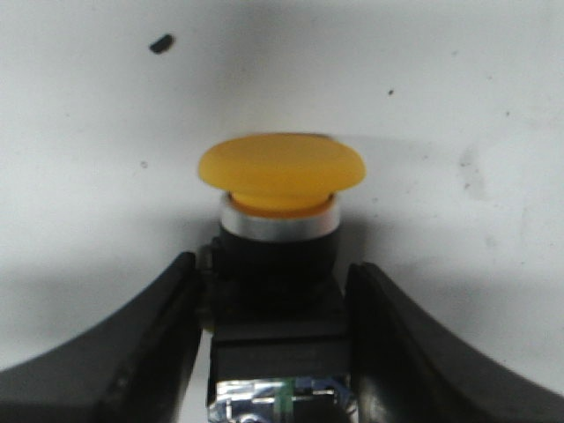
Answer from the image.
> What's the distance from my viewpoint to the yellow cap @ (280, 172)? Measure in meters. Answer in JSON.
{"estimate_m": 0.100}
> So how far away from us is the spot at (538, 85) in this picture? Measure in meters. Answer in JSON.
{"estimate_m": 0.118}
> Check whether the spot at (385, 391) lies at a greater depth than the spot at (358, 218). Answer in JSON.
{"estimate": false}
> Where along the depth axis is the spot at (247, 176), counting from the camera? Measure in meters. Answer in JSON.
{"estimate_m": 0.101}
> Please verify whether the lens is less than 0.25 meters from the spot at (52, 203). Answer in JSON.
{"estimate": true}
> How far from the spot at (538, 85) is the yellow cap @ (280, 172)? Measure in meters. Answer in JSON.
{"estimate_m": 0.076}
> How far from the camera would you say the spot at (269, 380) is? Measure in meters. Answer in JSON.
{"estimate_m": 0.104}
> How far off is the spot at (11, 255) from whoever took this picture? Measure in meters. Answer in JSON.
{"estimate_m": 0.116}
